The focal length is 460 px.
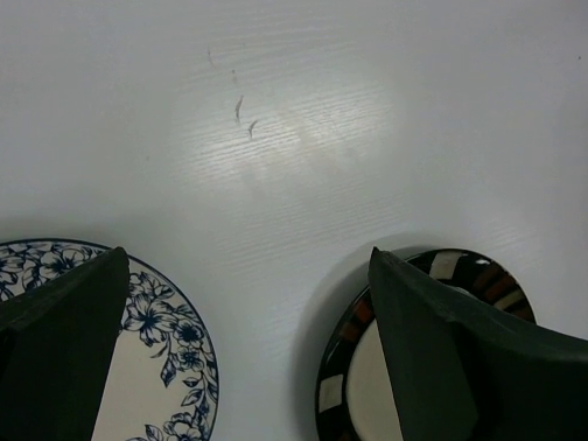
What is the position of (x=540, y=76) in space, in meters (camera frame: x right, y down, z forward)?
(0.226, -0.133, 0.425)

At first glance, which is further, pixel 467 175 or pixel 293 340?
pixel 467 175

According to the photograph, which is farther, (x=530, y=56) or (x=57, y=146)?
(x=530, y=56)

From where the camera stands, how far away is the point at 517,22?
40.8 cm

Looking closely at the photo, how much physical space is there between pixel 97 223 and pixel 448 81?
30.1cm

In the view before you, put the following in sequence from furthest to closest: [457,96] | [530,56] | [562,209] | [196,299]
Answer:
[562,209], [530,56], [457,96], [196,299]

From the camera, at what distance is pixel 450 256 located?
0.382m

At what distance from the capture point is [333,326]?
37.2 centimetres

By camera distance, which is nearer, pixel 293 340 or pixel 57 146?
pixel 57 146

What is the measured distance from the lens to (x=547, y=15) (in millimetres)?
420

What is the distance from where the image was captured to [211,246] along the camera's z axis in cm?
32.6

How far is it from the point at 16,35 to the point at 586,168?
0.500 m

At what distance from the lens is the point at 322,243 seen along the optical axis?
0.359m

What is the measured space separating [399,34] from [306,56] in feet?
0.278

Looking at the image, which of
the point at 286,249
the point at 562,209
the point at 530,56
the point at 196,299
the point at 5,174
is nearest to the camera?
the point at 5,174

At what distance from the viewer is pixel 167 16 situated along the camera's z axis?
0.973 feet

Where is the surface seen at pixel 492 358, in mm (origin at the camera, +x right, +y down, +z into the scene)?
(30, 21, 72)

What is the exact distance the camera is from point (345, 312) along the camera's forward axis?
35.4cm

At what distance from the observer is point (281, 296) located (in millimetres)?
352

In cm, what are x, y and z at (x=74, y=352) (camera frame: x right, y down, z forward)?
(-5.2, 3.1, 10.6)

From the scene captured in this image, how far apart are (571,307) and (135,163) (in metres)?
0.438

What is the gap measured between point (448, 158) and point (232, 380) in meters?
0.254
